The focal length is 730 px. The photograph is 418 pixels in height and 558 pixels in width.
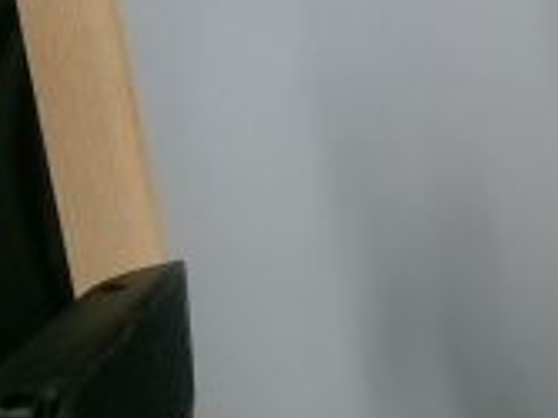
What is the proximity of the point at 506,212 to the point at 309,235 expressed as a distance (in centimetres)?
4.6

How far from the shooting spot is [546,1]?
0.163 m

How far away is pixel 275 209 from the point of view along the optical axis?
0.175 m

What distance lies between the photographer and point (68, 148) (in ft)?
0.662

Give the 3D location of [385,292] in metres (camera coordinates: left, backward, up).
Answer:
(-0.025, -0.168, -0.020)

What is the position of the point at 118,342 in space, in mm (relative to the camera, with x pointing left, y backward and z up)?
(17, -79, -14)

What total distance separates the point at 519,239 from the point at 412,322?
0.031 metres

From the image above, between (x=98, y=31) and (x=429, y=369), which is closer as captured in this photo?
(x=429, y=369)

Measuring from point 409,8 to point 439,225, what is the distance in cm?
5.1

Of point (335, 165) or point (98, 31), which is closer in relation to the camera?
point (335, 165)

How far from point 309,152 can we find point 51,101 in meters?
0.074

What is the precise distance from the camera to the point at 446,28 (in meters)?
0.168

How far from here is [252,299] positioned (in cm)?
17.5

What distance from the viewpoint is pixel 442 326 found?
0.164m

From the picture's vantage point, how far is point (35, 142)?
253mm

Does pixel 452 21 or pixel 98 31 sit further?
pixel 98 31

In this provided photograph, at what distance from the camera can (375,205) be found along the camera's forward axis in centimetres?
17.0

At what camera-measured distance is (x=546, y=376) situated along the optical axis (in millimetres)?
158

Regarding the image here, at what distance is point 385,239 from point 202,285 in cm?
4.6

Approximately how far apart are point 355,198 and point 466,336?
4.1cm

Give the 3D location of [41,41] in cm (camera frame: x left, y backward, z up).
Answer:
(6.1, -20.6, 4.3)
